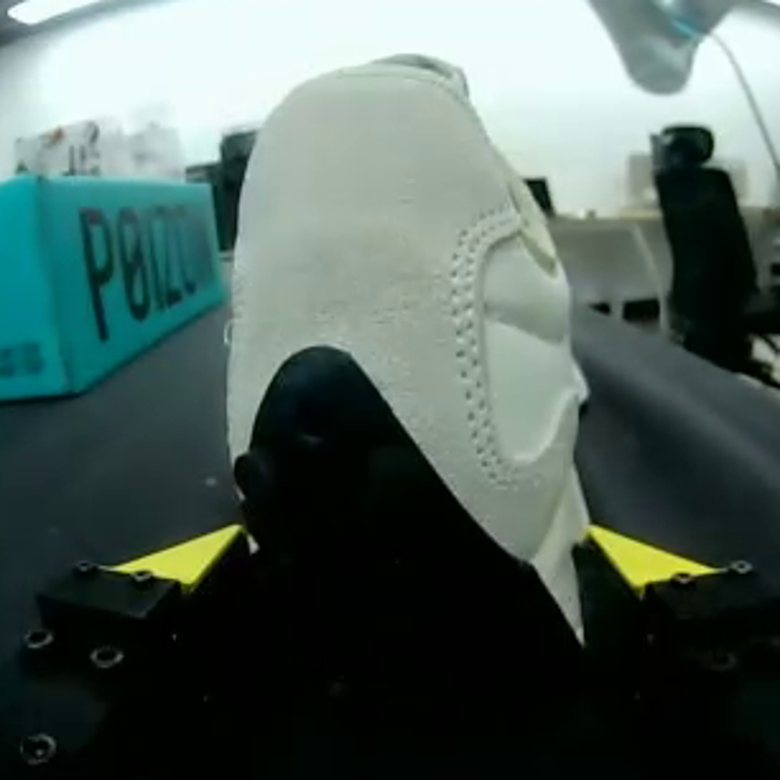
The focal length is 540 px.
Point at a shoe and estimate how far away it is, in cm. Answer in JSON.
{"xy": [396, 245], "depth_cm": 6.5}
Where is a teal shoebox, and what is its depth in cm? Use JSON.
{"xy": [11, 291], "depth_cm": 29.9}
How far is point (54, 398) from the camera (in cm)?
32.4
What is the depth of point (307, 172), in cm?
6.8
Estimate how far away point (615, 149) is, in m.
3.141
